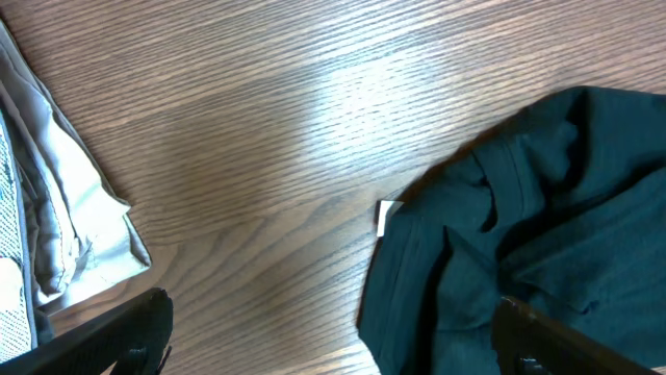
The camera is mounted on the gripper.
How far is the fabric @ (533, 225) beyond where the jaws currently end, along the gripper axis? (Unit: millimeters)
130
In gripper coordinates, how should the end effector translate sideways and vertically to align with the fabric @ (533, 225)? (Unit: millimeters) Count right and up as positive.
+140, -55
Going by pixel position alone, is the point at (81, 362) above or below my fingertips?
below
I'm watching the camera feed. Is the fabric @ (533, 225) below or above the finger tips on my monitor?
above
